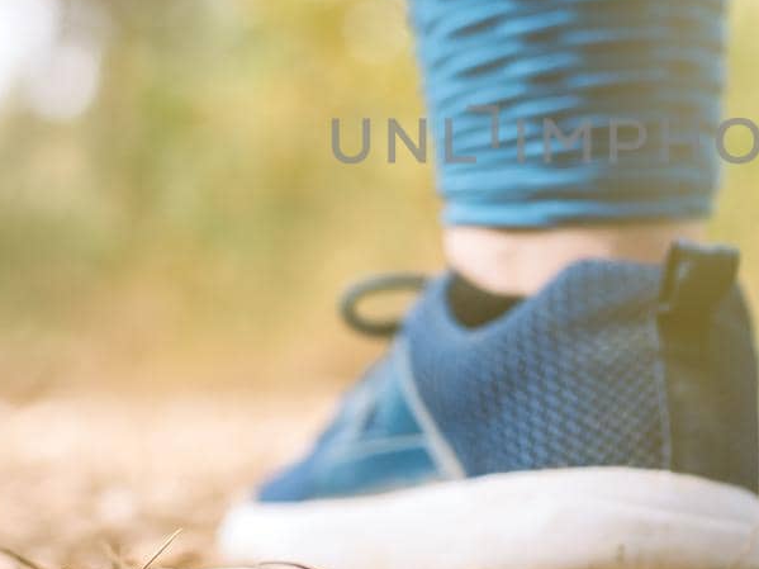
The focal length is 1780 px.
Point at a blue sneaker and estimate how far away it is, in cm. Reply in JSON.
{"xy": [540, 446], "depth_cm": 48.0}
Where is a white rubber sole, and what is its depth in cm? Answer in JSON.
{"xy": [526, 537], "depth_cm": 46.5}
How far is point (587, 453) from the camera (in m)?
0.472
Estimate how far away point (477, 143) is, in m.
0.500
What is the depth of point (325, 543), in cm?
51.0
